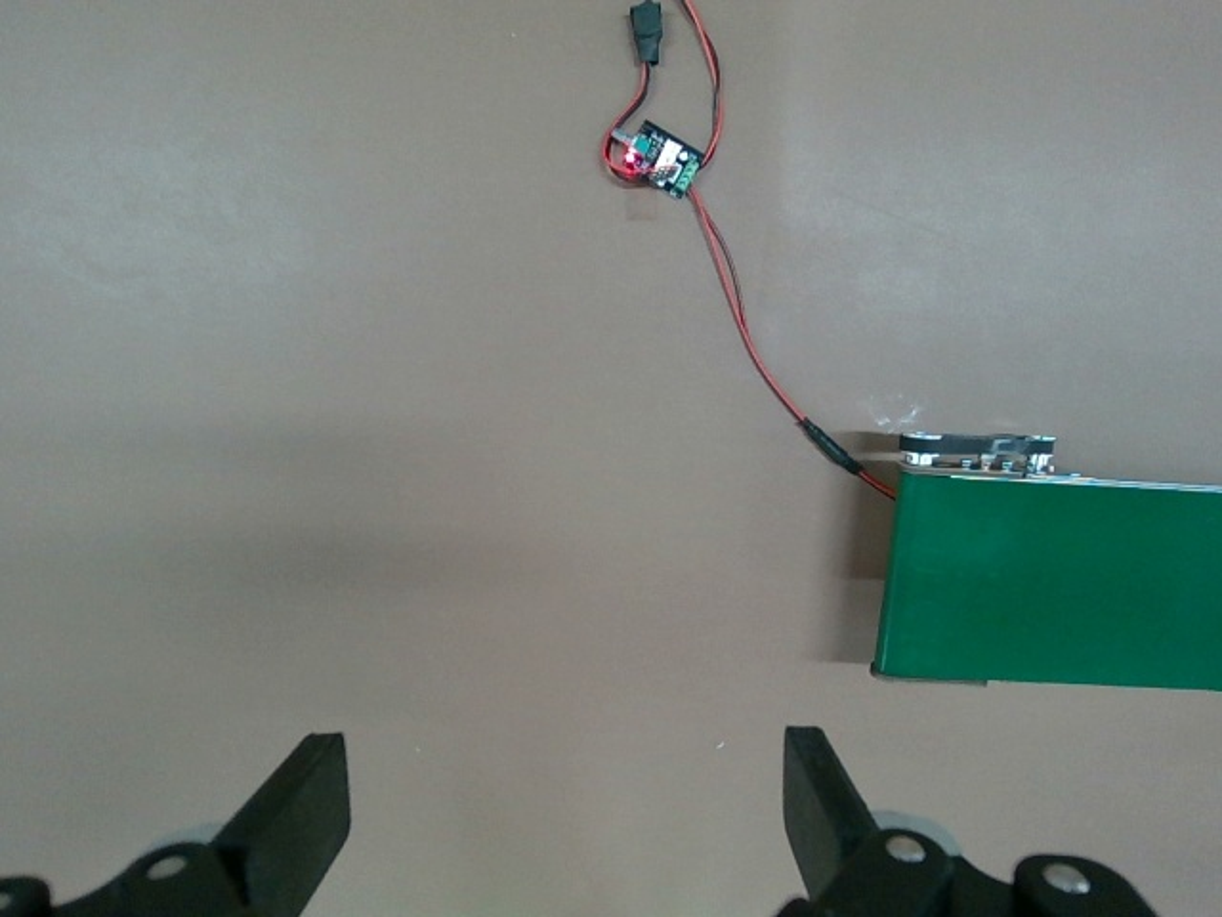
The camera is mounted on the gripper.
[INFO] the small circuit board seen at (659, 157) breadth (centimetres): 3
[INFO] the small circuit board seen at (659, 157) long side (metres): 0.05
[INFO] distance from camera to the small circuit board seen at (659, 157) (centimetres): 52
